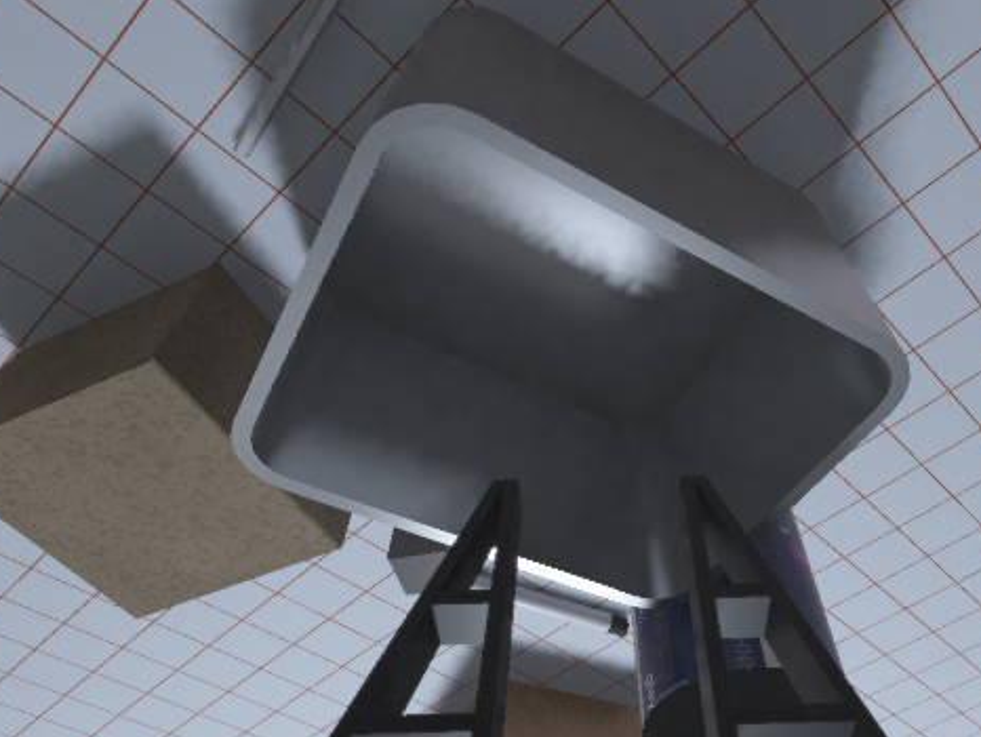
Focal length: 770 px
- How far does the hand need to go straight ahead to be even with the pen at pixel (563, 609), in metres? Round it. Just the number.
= 0.15
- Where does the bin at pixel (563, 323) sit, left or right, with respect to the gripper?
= left
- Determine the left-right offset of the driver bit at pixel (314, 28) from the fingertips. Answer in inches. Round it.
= 3 to the left
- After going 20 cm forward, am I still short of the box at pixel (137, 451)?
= No.
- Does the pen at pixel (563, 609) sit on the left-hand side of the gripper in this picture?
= Yes.
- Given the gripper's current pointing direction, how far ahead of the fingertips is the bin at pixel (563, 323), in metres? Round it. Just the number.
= 0.15
